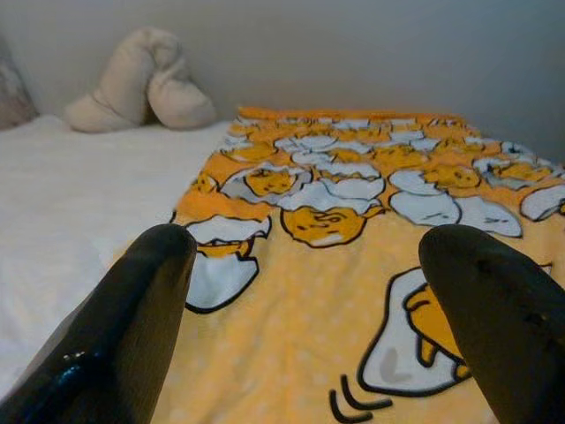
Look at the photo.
> What margin of depth does point <87, 233> have over point <242, 266> in cm? Format: JSON
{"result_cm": 13.8}
> Report the depth difference of point <278, 290> with respect to point <131, 300>. Give it in cm. Format: JSON
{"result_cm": 31.9}
> What's the camera depth reading for point <167, 237> in cm? Format: JSON
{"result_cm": 8.9}
> Give the depth of point <190, 165> relative to the camera. Give it in cm. Format: JSON
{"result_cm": 82.3}
> Distance of point <222, 323> from the lens in cm? Format: JSON
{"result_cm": 33.4}
